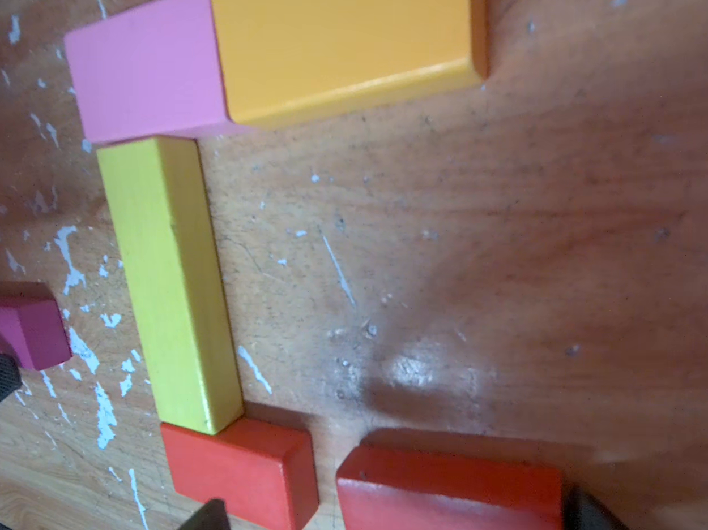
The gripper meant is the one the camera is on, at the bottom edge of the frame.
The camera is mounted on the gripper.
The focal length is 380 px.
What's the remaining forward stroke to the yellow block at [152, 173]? Around 5.6 centimetres forward.
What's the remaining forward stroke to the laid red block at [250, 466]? Around 2.8 centimetres forward.
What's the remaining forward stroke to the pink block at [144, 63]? Around 5.8 centimetres forward.
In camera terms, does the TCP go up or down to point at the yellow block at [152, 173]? Needs to go up.
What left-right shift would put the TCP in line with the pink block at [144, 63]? 7.2 centimetres left.
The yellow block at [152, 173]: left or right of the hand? Easy: left.
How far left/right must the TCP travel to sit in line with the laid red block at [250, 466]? 5.1 centimetres left or so.
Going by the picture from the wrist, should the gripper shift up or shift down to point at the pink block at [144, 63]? Should be up.
